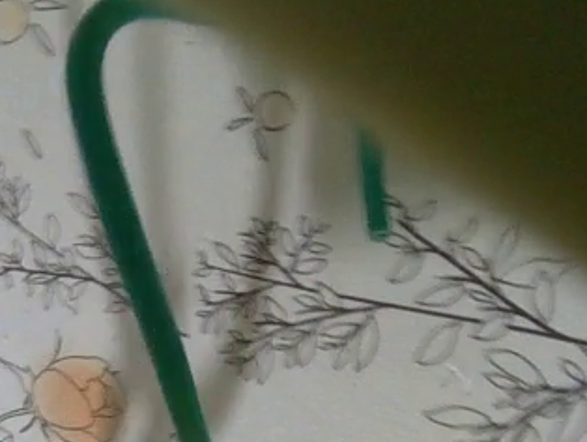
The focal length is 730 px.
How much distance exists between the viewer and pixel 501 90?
3.72 inches

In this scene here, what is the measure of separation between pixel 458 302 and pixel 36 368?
72 mm

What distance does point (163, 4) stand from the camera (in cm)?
11.2

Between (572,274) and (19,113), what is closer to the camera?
(572,274)

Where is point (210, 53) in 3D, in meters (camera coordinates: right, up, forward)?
(-0.012, 0.024, 0.109)

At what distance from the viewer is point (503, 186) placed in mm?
94

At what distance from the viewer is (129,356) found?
11.4 centimetres

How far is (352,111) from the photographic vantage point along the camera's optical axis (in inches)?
4.00

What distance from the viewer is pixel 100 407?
11.6 centimetres

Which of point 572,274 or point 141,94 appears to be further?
point 141,94

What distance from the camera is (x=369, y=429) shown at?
0.100 m

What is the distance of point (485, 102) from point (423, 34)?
12 millimetres

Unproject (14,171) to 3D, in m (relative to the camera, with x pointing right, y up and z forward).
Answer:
(-0.048, 0.008, 0.123)

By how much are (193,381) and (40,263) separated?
34 mm

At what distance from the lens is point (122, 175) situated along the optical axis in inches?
4.52

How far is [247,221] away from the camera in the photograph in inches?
4.21

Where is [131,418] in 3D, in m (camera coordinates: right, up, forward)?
(-0.026, -0.032, 0.114)

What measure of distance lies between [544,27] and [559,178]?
0.018m

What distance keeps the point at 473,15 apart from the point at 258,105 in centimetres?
3.1

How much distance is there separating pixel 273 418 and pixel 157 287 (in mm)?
27
